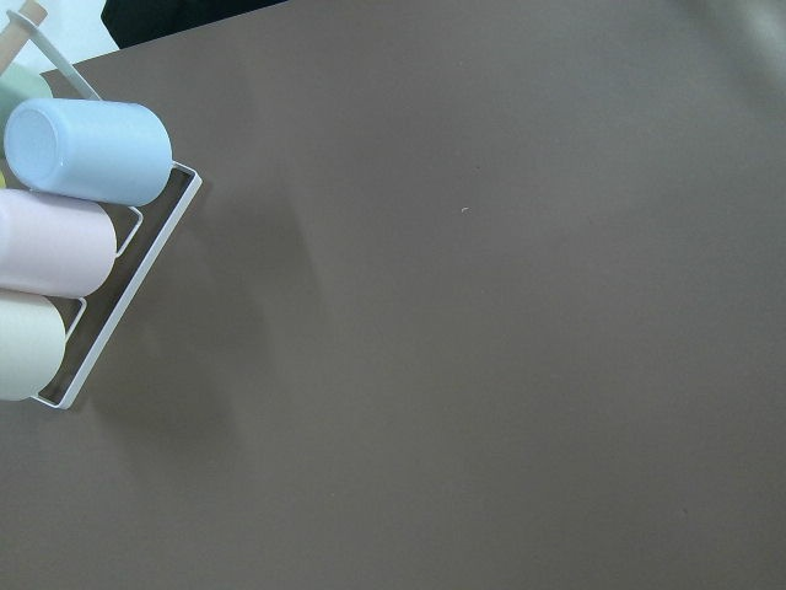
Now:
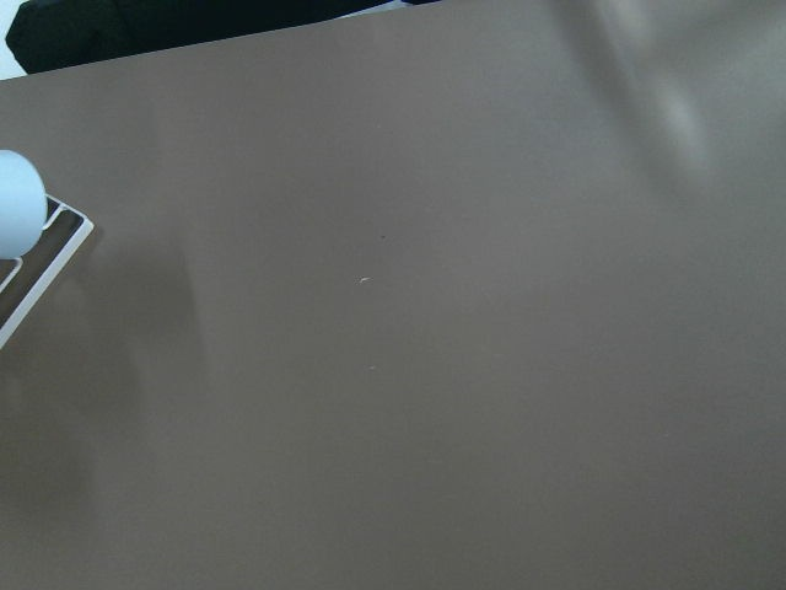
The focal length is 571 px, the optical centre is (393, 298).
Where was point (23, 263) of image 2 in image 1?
[144, 220]
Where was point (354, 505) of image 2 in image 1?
[478, 422]
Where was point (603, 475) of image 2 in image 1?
[724, 380]
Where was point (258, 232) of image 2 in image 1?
[357, 174]
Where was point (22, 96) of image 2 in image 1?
[124, 68]
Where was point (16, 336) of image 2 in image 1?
[144, 286]
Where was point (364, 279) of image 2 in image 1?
[463, 209]
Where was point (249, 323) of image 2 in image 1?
[358, 259]
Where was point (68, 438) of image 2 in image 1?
[202, 375]
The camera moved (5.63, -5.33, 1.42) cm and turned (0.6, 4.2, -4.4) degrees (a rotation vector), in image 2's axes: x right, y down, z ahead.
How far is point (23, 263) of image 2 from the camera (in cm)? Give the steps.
Match in image 1: (144, 220)
Lens distortion: small
Corrected for the turn = (144, 220) rotated by (-0.6, -4.2, 4.4) degrees = (100, 202)
Disparity in x = 100 - 23 = 77 px
Pixels from centre = 100 - 393 = -293 px
Depth = (focal length * move right - pixels from centre * move ahead) / disparity = (571 * 5.63 - (-293) * 1.42) / 77 = (3214.73 - (-416.06)) / 77 = 3630.79 / 77 = 47.2 cm
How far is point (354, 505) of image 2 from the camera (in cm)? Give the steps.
Match in image 1: (478, 422)
Lens distortion: small
Corrected for the turn = (478, 422) rotated by (-0.6, -4.2, 4.4) degrees = (426, 432)
Disparity in y = 432 - 505 = -73 px
Pixels from centre = 432 - 298 = 134 px
Depth = (focal length * move down - pixels from centre * move ahead) / disparity = (571 * (-5.33) - 134 * 1.42) / (-73) = (-3043.43 - 190.28) / (-73) = -3233.71 / (-73) = 44.3 cm
